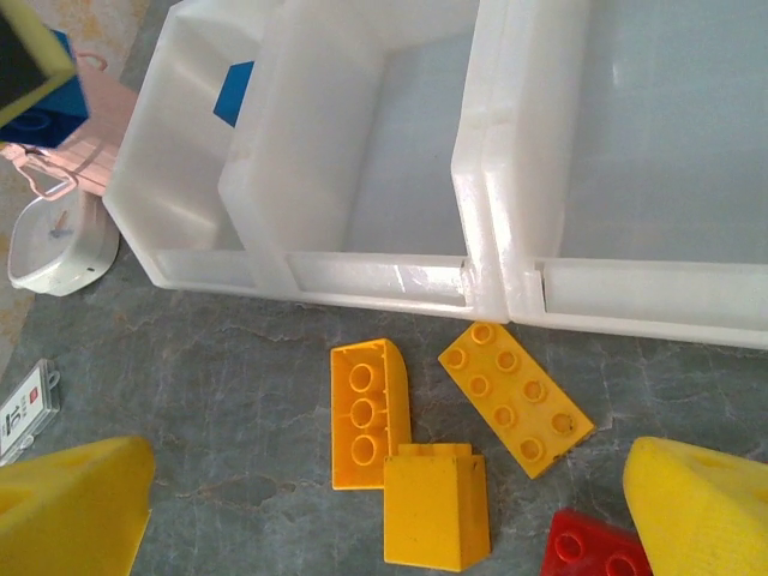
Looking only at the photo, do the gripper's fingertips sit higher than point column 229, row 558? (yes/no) yes
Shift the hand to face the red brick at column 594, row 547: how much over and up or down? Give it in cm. 6.7 centimetres right, 7.3 centimetres down
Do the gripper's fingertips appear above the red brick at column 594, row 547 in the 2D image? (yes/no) yes
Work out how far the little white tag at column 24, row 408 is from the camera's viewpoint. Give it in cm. ~39.8 centimetres
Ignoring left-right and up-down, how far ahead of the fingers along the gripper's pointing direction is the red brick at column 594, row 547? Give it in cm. ~3.1 centimetres
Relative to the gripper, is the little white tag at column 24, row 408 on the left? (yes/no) yes
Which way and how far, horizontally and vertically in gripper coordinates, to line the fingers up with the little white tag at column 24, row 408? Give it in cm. 31.2 centimetres left, 19.8 centimetres down
